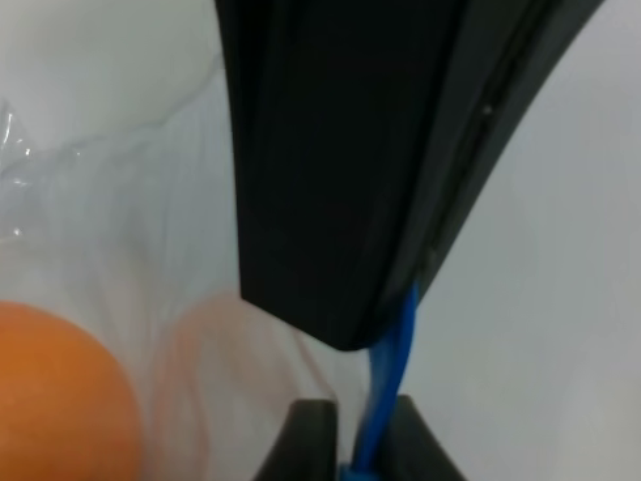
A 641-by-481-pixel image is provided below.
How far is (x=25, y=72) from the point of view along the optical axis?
299mm

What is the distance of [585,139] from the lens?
7.54 inches

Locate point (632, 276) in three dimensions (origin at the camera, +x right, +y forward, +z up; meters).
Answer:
(0.069, 0.174, -0.008)

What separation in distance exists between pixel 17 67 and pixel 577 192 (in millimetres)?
215

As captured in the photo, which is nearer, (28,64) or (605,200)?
(605,200)

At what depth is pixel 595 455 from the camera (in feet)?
0.537

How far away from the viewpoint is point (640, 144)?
0.608 feet

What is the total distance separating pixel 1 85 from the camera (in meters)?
0.303

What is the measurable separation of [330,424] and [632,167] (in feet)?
0.364

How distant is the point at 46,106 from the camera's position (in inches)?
11.30

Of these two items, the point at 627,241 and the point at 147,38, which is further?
the point at 147,38

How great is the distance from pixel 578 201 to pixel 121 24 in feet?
0.580

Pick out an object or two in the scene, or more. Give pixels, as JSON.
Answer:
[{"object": "blue zipper strip", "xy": [387, 362]}, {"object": "orange", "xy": [0, 426]}]

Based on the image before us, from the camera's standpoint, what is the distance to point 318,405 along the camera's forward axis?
0.117 meters

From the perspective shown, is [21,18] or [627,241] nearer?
[627,241]

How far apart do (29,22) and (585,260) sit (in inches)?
9.13

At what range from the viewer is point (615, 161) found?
186 millimetres

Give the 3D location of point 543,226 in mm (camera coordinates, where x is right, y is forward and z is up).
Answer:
(53, 187, 3)
